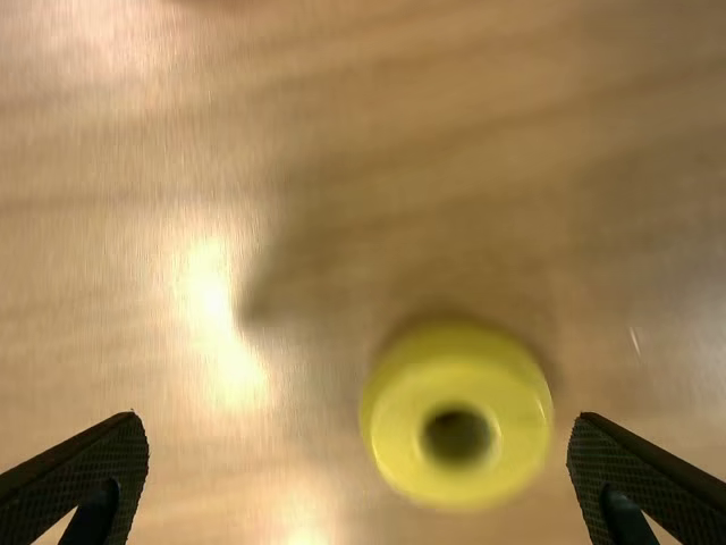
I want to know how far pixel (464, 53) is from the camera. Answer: 10.2 centimeters
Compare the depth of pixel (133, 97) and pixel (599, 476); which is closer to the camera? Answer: pixel (599, 476)
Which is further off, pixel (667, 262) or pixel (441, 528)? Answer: pixel (441, 528)
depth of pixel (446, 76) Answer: 10.4 centimeters
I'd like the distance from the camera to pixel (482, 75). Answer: 10.3 centimeters
